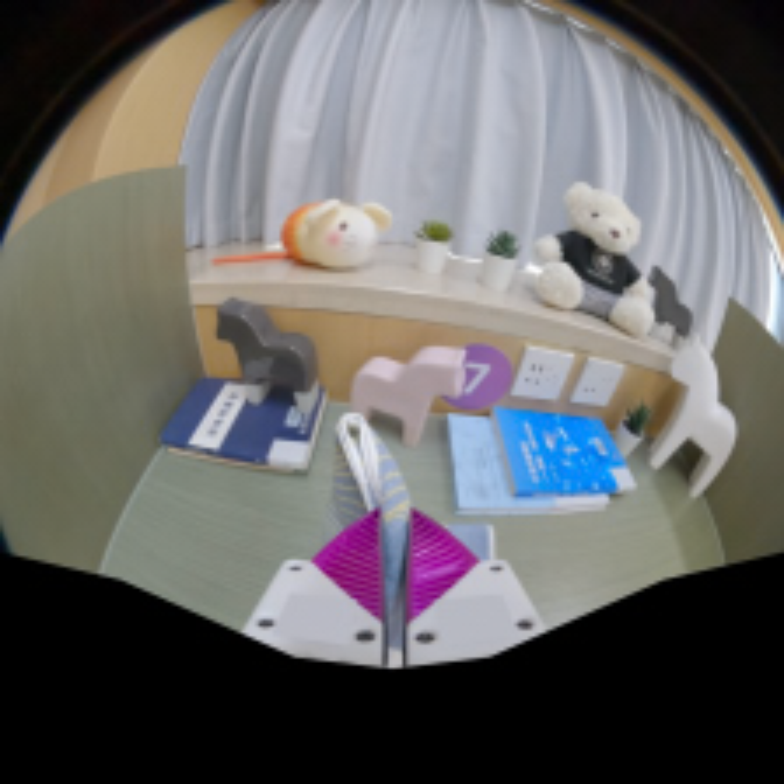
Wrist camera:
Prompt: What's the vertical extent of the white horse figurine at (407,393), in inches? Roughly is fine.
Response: It's 6 inches tall.

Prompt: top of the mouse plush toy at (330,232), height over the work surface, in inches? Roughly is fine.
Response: Its top is 12 inches up.

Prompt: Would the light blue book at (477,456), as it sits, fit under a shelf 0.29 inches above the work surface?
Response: no

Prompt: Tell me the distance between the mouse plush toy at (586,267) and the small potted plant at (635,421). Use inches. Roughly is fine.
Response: They're about 11 inches apart.

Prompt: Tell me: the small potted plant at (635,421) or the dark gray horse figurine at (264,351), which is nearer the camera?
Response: The dark gray horse figurine is closer.

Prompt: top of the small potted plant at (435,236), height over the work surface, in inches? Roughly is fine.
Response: It reaches 11 inches.

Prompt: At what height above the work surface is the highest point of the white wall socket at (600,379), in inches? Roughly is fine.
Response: Its top is 6 inches up.

